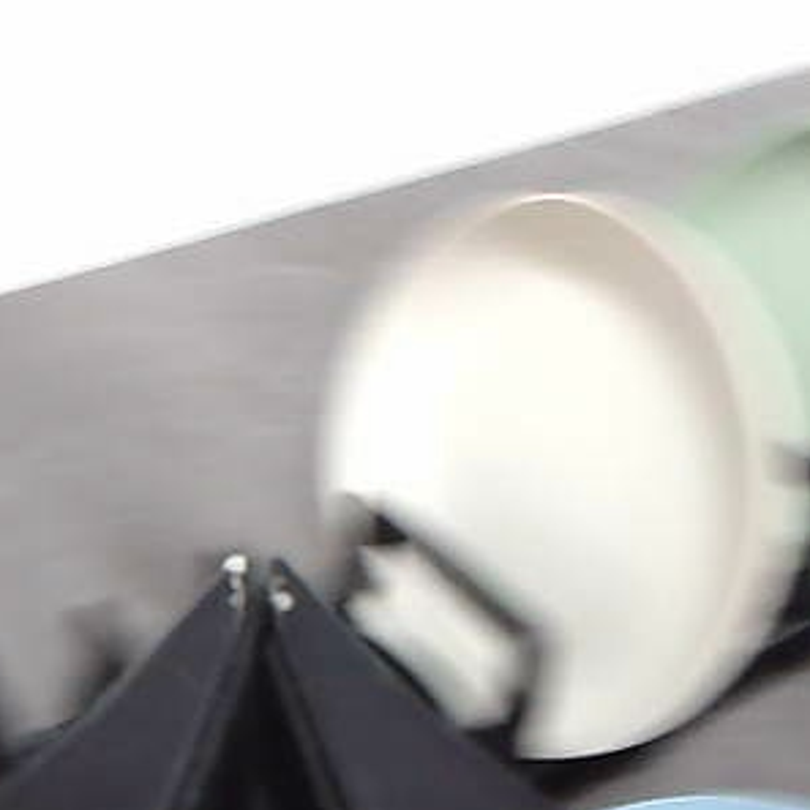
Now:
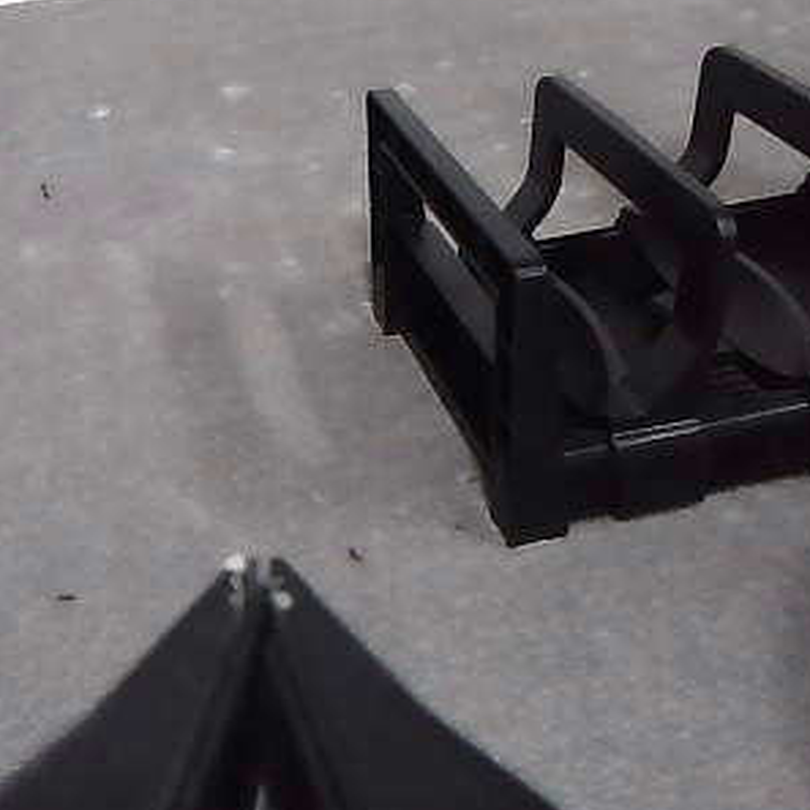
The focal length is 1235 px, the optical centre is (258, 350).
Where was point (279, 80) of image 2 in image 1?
out of view
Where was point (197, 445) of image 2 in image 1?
out of view
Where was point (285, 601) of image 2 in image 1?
on the gripper
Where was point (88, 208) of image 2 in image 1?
out of view
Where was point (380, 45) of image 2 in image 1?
out of view
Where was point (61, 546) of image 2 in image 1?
out of view
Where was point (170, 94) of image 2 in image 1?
out of view
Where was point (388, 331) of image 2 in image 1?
out of view
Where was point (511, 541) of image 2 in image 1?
out of view
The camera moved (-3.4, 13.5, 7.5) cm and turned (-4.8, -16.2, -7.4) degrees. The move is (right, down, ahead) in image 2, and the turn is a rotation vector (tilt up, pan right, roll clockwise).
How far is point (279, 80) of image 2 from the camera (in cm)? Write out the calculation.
In image 1: out of view, so can't triangulate
Estimated depth: about 60.7 cm
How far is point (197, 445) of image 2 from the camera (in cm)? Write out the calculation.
In image 1: out of view, so can't triangulate
Estimated depth: about 35.9 cm
